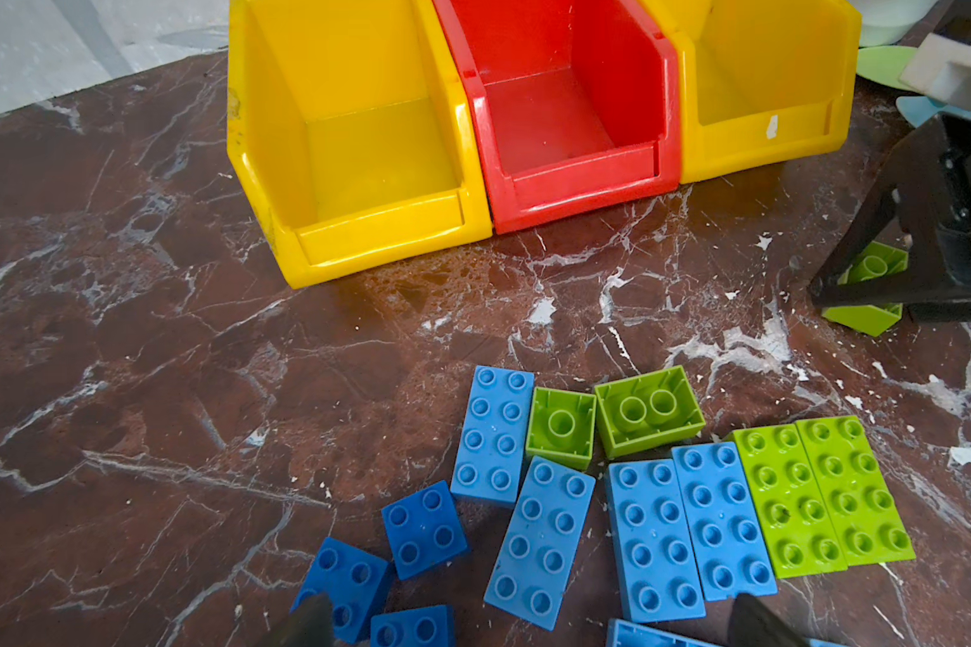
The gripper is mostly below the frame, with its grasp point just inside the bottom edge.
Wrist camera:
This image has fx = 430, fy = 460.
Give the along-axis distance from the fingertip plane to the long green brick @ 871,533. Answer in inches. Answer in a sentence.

Counting only the direction the gripper points, the long green brick @ 871,533 is ahead of the jaw tips by 3.1 inches.

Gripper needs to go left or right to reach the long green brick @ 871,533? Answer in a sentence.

The side of the gripper that the long green brick @ 871,533 is on is the right.

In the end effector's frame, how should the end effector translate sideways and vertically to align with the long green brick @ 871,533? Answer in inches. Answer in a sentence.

To center the long green brick @ 871,533 on the tool axis, the gripper moves 6.1 inches right and 2.3 inches down.

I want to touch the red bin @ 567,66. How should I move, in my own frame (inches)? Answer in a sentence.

Relative to the gripper's fingertips, the red bin @ 567,66 is positioned 1.4 inches right, 5.7 inches up and 14.4 inches forward.

